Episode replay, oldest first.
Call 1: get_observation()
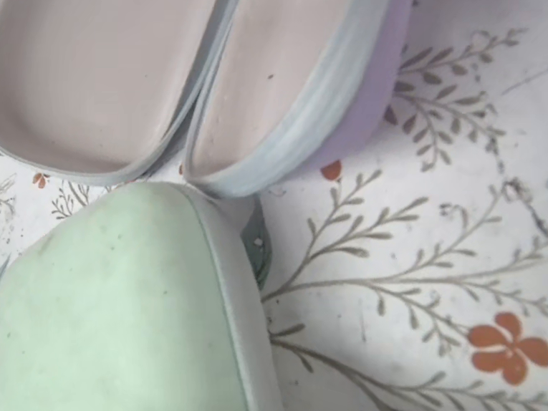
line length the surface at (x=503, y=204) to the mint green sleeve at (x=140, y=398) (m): 0.093
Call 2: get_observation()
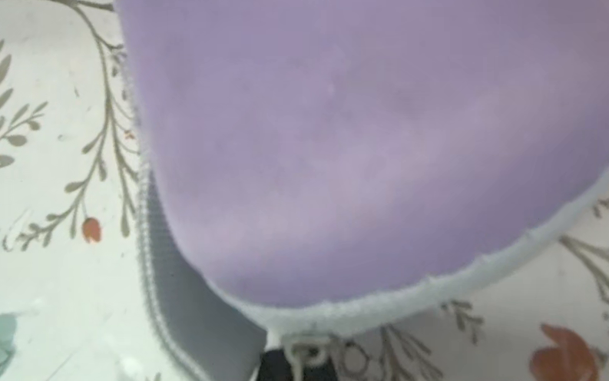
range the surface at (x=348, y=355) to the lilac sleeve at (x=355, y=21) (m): 0.063
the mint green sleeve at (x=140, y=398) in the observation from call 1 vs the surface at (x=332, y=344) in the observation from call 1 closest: mint green sleeve at (x=140, y=398) in the observation from call 1
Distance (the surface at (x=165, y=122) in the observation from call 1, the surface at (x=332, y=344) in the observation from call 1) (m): 0.100
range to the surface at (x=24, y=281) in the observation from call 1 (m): 0.119
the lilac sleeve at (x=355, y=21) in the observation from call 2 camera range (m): 0.075
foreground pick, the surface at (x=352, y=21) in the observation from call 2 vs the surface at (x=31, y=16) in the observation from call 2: surface at (x=352, y=21) in the observation from call 2
